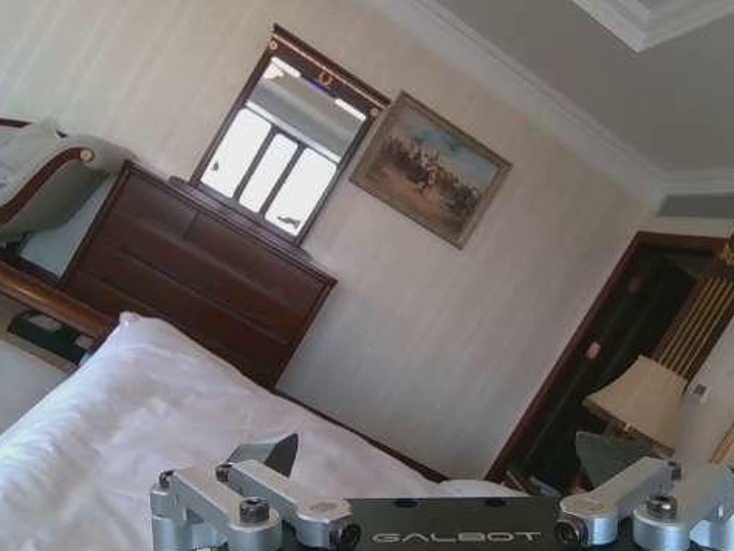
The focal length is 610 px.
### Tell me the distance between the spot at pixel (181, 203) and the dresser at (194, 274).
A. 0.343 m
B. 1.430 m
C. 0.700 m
A

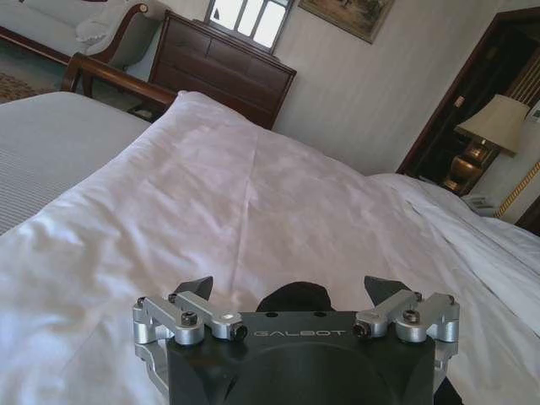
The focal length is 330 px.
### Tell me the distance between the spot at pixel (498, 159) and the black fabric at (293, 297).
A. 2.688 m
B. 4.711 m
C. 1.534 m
A

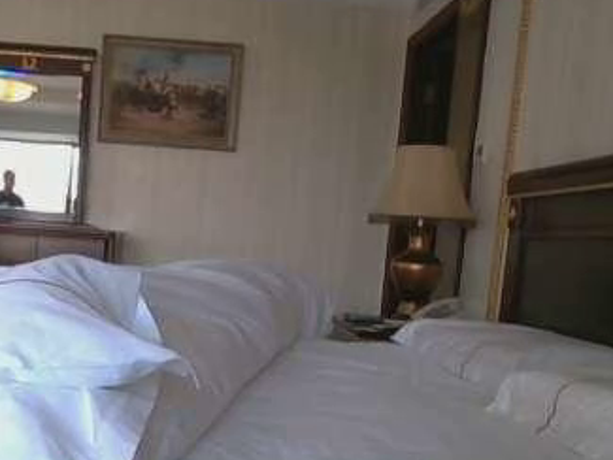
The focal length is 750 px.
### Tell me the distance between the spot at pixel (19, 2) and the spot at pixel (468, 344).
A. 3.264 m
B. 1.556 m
A

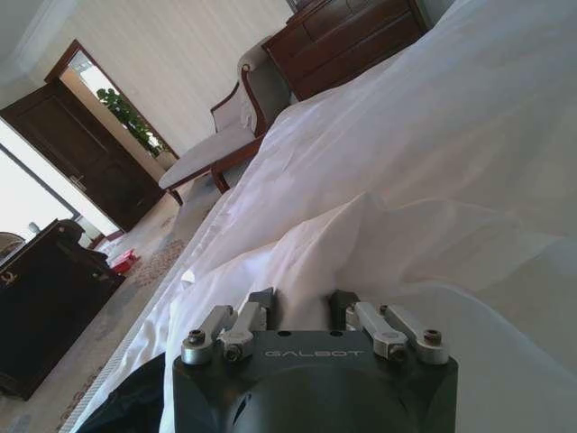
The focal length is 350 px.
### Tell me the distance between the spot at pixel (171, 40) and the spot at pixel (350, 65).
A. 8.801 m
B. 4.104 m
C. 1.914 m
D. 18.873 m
C

